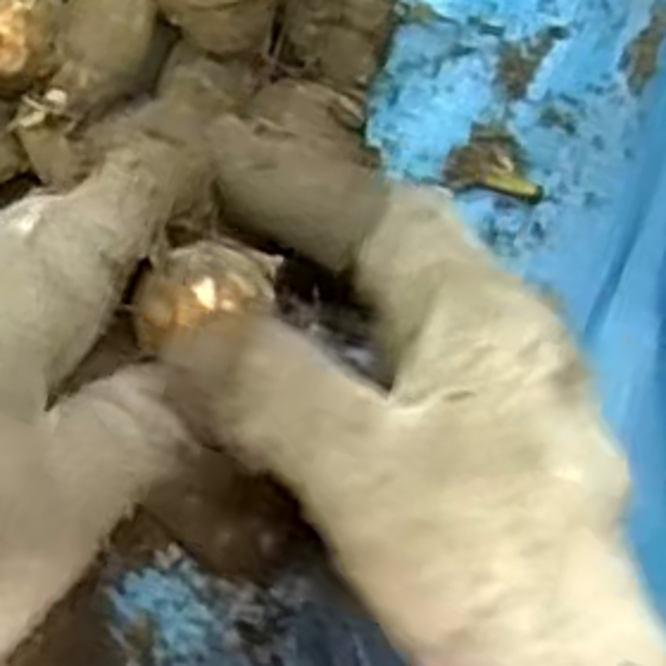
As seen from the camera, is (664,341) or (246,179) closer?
(246,179)

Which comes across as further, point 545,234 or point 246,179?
point 545,234

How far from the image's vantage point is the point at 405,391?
0.319m

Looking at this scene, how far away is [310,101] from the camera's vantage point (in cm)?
45.1

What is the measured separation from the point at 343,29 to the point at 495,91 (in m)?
0.073

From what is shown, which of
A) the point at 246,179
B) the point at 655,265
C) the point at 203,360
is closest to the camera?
the point at 203,360

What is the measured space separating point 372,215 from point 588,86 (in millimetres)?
210

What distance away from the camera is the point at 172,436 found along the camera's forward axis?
320 mm

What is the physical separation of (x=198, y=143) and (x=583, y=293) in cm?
19.8

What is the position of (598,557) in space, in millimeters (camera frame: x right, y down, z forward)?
(57, 48, 313)

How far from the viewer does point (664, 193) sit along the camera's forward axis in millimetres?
481

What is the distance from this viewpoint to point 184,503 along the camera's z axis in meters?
0.433

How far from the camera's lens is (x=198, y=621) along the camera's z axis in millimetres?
460

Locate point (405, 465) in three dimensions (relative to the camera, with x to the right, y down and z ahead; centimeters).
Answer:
(1.5, 2.8, 30.3)

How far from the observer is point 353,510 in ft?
0.990

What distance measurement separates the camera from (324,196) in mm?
325

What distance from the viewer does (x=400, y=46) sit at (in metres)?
0.497

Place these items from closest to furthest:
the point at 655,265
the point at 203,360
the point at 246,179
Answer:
1. the point at 203,360
2. the point at 246,179
3. the point at 655,265

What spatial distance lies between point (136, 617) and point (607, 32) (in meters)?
0.267

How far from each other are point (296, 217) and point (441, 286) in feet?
0.128

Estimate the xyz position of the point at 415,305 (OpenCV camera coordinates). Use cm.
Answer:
(1.9, -0.6, 31.8)
